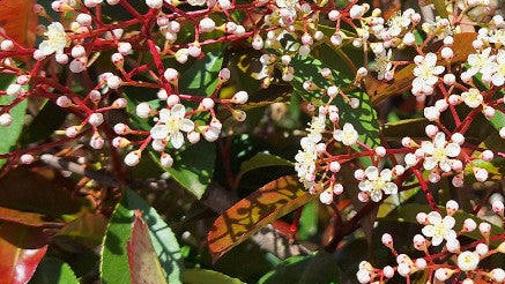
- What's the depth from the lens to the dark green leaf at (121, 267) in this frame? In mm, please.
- About 337 millimetres from the camera.
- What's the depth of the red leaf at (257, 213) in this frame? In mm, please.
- About 331 millimetres from the camera.
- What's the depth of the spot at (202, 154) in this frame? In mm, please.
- About 347 millimetres from the camera.
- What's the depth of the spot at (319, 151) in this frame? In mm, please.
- About 314 millimetres from the camera.
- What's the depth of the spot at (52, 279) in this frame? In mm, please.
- About 357 millimetres from the camera.
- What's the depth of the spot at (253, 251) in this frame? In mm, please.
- About 395 millimetres from the camera.
